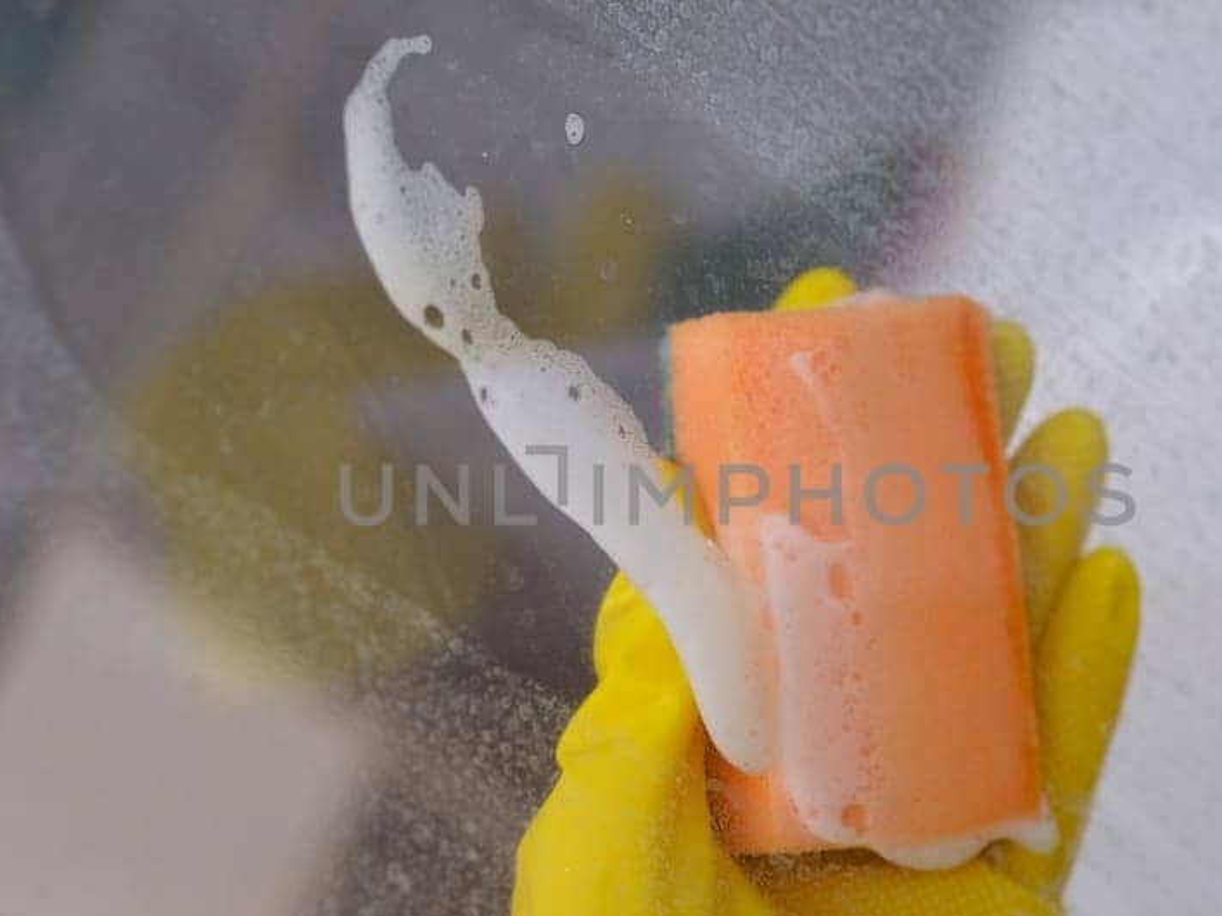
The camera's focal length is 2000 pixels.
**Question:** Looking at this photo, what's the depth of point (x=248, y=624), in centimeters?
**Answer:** 41.9 centimeters.

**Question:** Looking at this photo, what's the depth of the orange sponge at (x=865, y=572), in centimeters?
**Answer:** 37.0 centimeters.

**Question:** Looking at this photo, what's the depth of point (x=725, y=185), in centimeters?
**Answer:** 41.9 centimeters.

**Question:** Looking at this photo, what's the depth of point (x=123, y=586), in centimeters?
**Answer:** 42.6 centimeters.

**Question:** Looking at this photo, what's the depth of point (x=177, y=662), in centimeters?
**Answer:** 42.7 centimeters.

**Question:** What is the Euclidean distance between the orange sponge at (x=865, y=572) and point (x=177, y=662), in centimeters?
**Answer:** 15.5 centimeters.

